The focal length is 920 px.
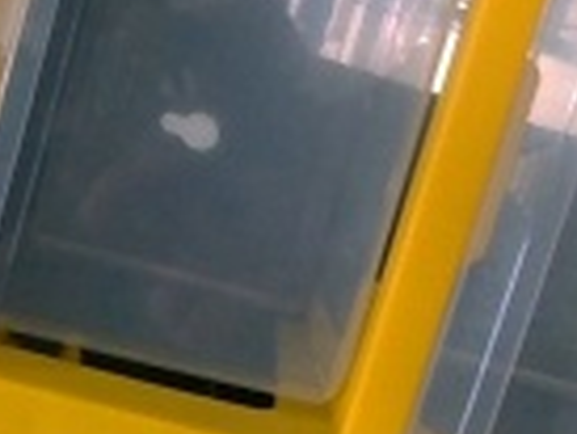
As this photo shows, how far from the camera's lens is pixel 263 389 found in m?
0.18

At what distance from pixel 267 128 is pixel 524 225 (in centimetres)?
5.0

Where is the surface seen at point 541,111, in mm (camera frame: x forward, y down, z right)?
(167, -20, 46)

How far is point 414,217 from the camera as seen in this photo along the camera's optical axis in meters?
0.17

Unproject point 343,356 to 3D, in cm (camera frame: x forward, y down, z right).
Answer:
(17.8, 2.6, 1.1)

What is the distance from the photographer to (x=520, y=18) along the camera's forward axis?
16.2 cm

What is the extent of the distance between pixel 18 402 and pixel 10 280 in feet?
0.07

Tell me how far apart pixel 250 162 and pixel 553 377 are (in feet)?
0.24

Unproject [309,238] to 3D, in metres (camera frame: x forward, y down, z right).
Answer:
(0.173, 0.004, 0.004)

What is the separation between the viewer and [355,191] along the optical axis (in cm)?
17.2

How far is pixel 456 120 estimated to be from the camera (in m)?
0.17

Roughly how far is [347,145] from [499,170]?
0.092 ft

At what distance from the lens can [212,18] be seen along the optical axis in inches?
6.44

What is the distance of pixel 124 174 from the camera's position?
6.58 inches

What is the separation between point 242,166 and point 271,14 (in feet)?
0.09

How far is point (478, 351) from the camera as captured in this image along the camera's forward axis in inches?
6.68

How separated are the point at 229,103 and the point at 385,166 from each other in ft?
0.10

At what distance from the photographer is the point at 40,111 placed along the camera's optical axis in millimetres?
162
